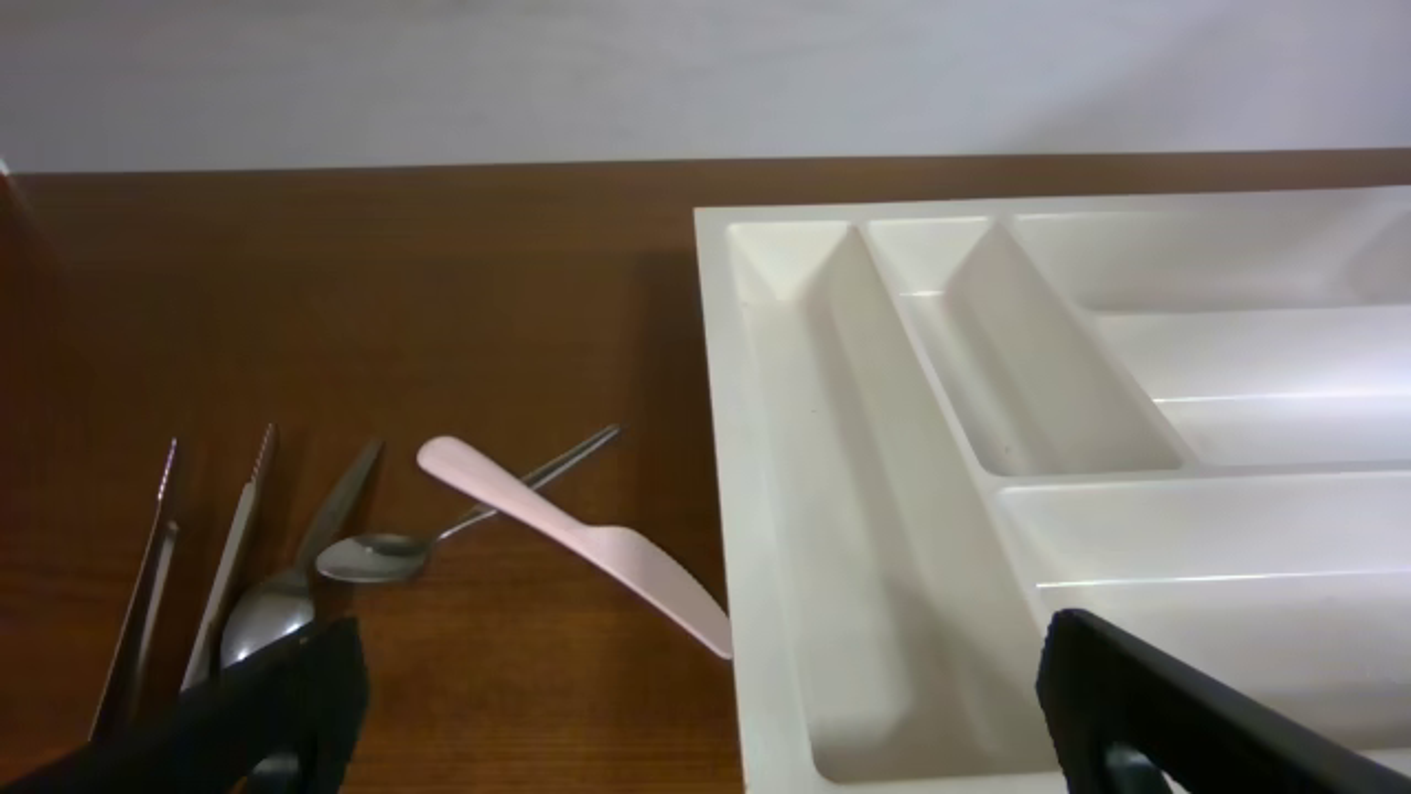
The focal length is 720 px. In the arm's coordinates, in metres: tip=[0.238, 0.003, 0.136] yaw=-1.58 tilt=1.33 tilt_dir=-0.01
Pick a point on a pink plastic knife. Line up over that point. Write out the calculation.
Pink plastic knife: pixel (576, 543)
Spot straight below the gripper: below the image
Gap right in the image ≈ -0.053 m
Gap up in the image ≈ 0.137 m
Image right, in the arm's axes = (cos(yaw), sin(yaw)) = (cos(-1.58), sin(-1.58)) = (-0.009, -1.000)
Image up, in the arm's axes = (-sin(yaw), cos(yaw)) = (1.000, -0.009)
Move = gap right * image right + gap up * image up = -0.053 * (-0.009, -1.000) + 0.137 * (1.000, -0.009) = (0.137, 0.052) m
Goal = tip + move = (0.238, 0.003) + (0.137, 0.052) = (0.375, 0.055) m
Length of the move = sqrt(0.137^2 + 0.052^2) = 0.147 m
Lined up before moving (within 0.02 m)? 0.147 >= 0.02, so no
